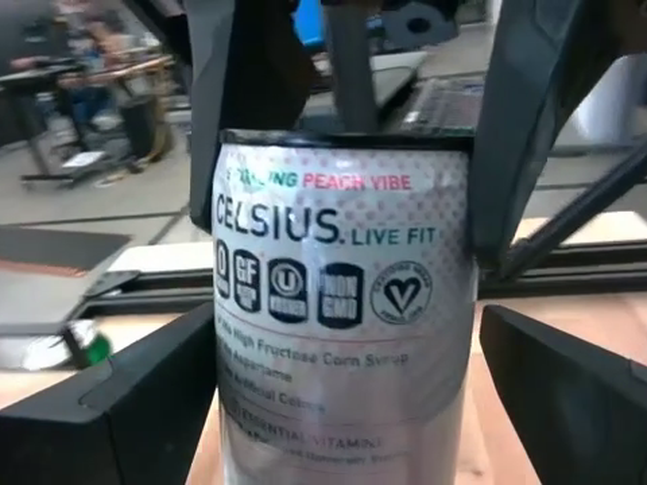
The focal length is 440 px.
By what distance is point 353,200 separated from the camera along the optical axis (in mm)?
67

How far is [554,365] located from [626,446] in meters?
0.02

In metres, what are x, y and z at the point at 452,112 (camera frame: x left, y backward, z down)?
(-0.239, -0.818, -0.242)

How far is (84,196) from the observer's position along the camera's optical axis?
11.390ft

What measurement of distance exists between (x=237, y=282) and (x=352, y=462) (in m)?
0.04

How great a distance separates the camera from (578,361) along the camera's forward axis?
7.4 centimetres

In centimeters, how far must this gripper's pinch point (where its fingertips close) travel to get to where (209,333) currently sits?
3.6

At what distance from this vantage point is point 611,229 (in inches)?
21.74

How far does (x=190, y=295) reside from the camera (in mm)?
544

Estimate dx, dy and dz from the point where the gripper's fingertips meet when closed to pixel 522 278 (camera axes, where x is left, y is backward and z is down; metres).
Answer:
(-0.210, -0.372, 0.019)

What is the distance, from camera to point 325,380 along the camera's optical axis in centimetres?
7.4

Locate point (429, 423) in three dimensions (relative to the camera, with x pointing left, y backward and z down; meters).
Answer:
(-0.019, -0.080, 0.033)

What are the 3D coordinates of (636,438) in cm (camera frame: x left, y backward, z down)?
(-4.4, -6.2, 2.8)

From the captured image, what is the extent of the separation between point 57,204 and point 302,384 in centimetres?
394.3

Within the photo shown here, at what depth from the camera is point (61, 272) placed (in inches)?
95.52

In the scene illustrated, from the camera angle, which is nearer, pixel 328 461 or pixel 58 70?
pixel 328 461

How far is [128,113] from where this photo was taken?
3.85 meters

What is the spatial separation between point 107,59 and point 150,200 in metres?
1.86

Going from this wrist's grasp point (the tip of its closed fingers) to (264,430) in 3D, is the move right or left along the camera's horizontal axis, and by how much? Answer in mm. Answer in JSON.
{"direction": "left", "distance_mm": 19}

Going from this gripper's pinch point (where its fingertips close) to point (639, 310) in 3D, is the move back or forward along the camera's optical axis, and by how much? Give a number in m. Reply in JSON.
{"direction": "forward", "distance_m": 0.328}

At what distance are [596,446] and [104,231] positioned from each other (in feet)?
10.28

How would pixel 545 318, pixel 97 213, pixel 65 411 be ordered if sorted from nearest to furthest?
pixel 65 411, pixel 545 318, pixel 97 213

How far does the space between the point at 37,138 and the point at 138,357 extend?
474.9 centimetres

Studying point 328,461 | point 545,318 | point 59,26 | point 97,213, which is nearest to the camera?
point 328,461

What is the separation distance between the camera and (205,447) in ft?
1.19

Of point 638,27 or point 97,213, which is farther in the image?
point 97,213
